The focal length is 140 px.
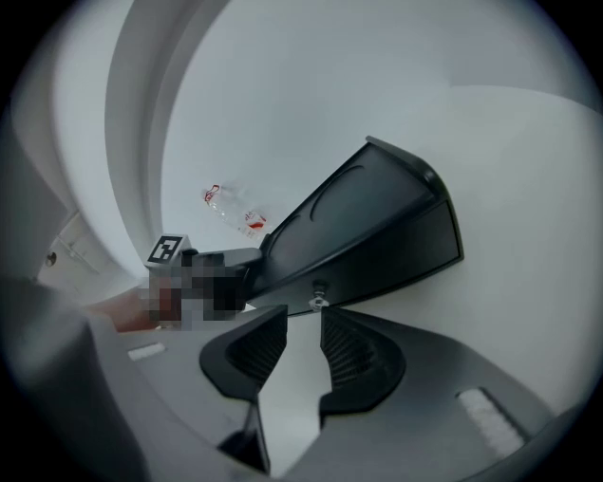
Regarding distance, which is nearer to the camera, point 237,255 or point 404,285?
point 404,285

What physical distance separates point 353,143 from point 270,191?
27.9cm

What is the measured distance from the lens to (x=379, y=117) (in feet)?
0.815

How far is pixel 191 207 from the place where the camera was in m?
0.521

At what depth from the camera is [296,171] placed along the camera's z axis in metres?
0.382

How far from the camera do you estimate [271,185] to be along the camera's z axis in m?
0.422

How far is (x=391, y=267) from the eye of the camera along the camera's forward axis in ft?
0.293

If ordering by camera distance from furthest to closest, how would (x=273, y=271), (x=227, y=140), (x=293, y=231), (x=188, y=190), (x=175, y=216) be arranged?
(x=175, y=216) > (x=188, y=190) > (x=227, y=140) > (x=293, y=231) > (x=273, y=271)

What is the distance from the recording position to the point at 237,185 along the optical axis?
17.06 inches

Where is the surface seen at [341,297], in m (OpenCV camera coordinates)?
(0.040, 0.057, 0.135)

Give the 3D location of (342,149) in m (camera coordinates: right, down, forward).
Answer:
(0.104, -0.235, 0.322)

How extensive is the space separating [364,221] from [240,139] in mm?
409

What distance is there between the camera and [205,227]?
1.956ft

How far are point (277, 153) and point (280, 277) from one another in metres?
0.350

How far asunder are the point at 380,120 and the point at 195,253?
1.529 ft

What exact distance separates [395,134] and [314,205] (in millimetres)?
282

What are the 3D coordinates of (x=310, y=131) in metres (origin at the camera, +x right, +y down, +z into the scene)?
(0.020, -0.271, 0.302)

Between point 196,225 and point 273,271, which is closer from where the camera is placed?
point 273,271

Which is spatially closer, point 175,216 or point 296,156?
point 296,156

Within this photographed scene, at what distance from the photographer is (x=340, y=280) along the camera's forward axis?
0.110 metres

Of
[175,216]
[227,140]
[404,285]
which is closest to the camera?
[404,285]

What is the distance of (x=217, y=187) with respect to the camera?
1.427ft

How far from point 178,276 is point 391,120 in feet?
1.691
